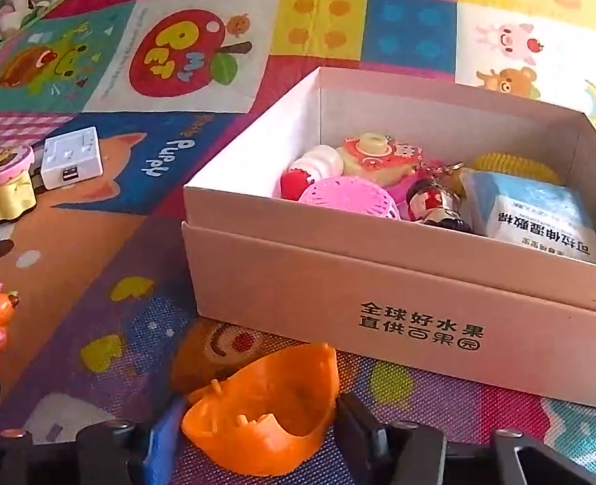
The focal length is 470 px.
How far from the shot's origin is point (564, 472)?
0.069 meters

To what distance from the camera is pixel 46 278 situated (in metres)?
0.244

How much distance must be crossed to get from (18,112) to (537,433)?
61.2 centimetres

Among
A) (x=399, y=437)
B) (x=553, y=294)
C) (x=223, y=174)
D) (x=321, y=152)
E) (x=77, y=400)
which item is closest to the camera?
(x=399, y=437)

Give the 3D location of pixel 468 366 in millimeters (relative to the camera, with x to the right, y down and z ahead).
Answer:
(70, 49, 180)

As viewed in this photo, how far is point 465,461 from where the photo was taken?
83 millimetres

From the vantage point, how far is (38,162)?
383 mm

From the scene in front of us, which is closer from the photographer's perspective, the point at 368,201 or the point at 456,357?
the point at 456,357

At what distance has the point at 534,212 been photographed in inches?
8.11

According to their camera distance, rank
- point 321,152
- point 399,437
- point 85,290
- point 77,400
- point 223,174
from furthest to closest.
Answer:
point 321,152 → point 85,290 → point 223,174 → point 77,400 → point 399,437

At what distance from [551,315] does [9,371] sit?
233 mm

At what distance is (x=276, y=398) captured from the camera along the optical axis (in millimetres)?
127

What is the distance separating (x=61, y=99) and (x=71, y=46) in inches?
4.29

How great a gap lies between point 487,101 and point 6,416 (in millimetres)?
339

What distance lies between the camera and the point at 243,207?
0.175 meters

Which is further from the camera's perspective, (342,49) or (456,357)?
(342,49)

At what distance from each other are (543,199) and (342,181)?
0.354 feet

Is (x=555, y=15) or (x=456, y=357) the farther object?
(x=555, y=15)

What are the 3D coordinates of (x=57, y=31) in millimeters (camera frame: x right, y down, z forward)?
(-341, -319, 578)

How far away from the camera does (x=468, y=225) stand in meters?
0.227

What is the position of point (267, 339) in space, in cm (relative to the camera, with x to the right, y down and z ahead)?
(-1.3, 4.3, 20.7)

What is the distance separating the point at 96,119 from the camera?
461mm

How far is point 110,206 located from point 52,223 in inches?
1.68
